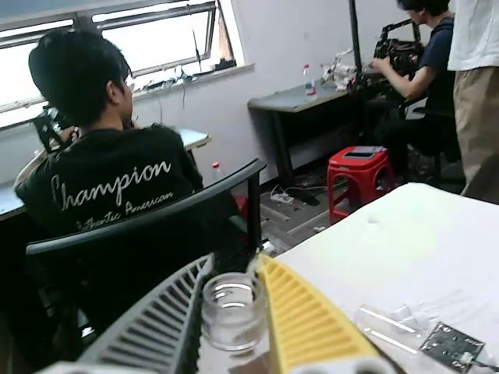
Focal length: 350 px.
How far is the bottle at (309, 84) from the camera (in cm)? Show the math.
True size ~ 21.7 cm
Edges: (308, 64), (311, 99)
Size in pixels = sqrt((311 - 308)**2 + (99 - 64)**2) = 35 px
Distance = focal length * true size / size in pixels = 350 * 21.7 / 35 = 217.0 cm
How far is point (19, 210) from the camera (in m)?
1.474
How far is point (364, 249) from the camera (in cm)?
67.2
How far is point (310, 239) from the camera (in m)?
0.740
